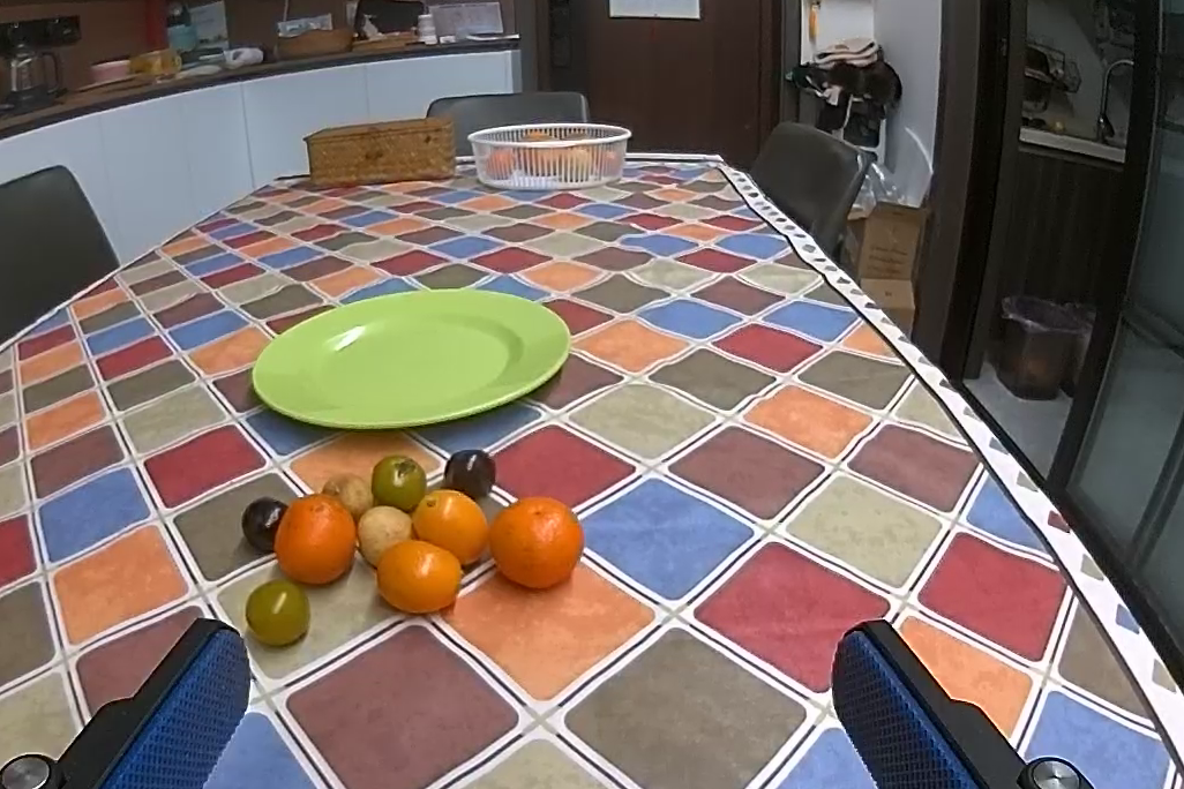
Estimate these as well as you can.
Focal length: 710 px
Figure out whether the small orange near (533, 535) or the white basket near (540, 156) is nearer the camera.
A) the small orange
B) the white basket
A) the small orange
depth from camera for the green plate near (412, 359)
A) 0.251 meters
B) 0.064 meters
C) 0.126 meters
D) 0.497 meters
D) 0.497 meters
What is the Euclidean distance between the white basket near (540, 156) and the fruit near (418, 577)?
A) 0.593 meters
B) 0.864 meters
B) 0.864 meters
Does the fruit near (418, 577) stretch wider than 0.08 meters?
A) Yes
B) No
B) No
Give me the width of the small orange near (533, 535), please.
A) 0.022 meters
B) 0.066 meters
C) 0.012 meters
D) 0.038 meters
D) 0.038 meters
